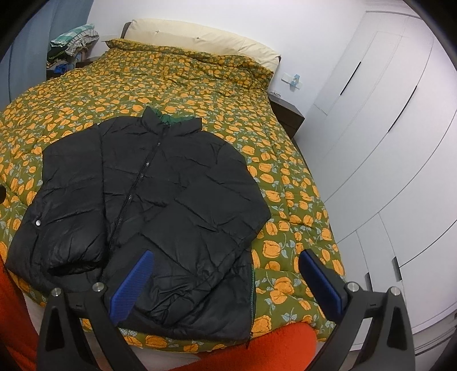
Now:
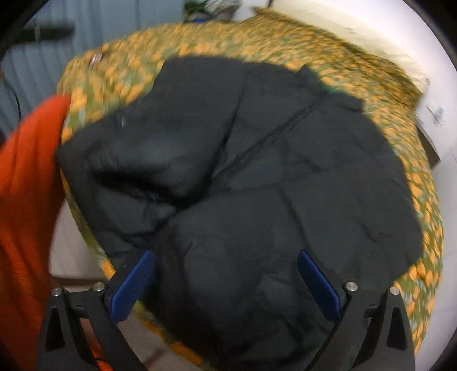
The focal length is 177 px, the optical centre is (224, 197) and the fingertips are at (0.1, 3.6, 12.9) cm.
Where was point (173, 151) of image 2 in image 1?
[84, 239]
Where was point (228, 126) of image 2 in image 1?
[102, 204]
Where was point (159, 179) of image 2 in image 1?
[86, 257]
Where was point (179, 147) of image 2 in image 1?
[86, 235]
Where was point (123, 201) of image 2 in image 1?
[73, 277]
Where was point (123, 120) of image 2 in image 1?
[37, 222]
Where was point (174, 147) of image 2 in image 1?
[84, 236]
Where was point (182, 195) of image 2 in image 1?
[99, 260]
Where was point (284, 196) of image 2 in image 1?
[145, 236]
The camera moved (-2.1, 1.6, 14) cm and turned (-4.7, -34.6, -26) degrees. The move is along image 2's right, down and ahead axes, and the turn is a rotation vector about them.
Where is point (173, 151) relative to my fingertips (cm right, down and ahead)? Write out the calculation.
Same point in image 1: (84, 239)
Lens distortion: too large to triangulate
Depth ~ 14.1 cm
Right of the camera ~ -4.3 cm
Down from the camera ~ -3.9 cm
From the fingertips = (right, down, depth) - fingertips = (-4.3, -3.9, 14.1) - (0.1, 3.6, 12.9) = (-4.4, -7.5, 1.2) cm
Would closing now pinch that exact spot? no
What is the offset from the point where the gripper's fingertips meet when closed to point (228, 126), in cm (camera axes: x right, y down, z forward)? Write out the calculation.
Same point in image 1: (102, 204)
Lens distortion: too large to triangulate
Depth ~ 19.7 cm
Right of the camera ~ 0.4 cm
Down from the camera ~ -8.4 cm
From the fingertips = (right, down, depth) - fingertips = (0.4, -8.4, 19.7) - (0.1, 3.6, 12.9) = (0.3, -12.0, 6.8) cm
Would closing now pinch that exact spot? no
